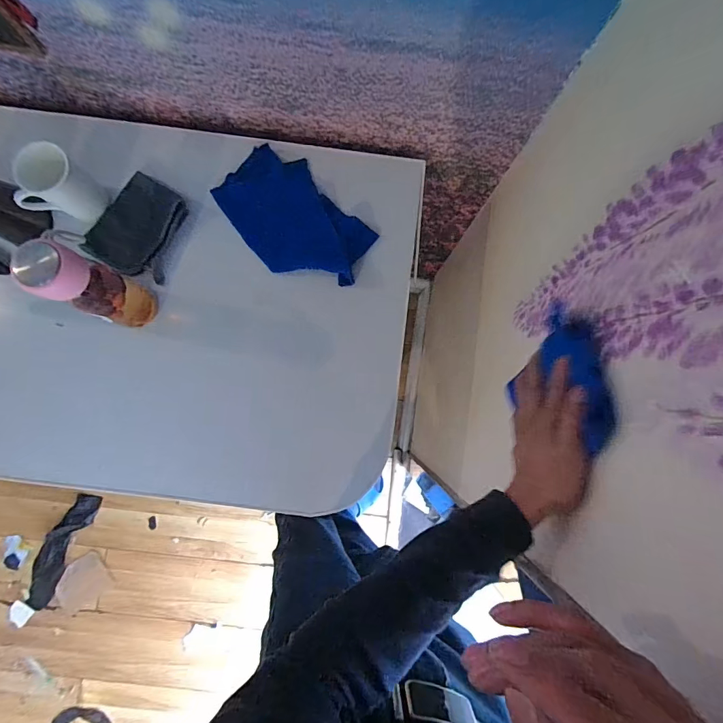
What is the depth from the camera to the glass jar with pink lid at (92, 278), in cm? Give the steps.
Edges: (13, 251), (153, 320)
True span parallel to the image plane ≈ 20.6 cm
Apparent span = √((153 - 13)² + (320 - 251)²) = 156 px
Focal length ≈ 390 px
Distance = focal length × true span / apparent span = 390 × 20.6 / 156 = 51.5 cm
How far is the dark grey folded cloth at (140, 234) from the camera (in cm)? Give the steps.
Edges: (162, 182), (117, 271)
True span parallel to the image plane ≈ 15.9 cm
Apparent span = √((162 - 117)² + (271 - 182)²) = 100 px
Distance = focal length × true span / apparent span = 390 × 15.9 / 100 = 62.0 cm
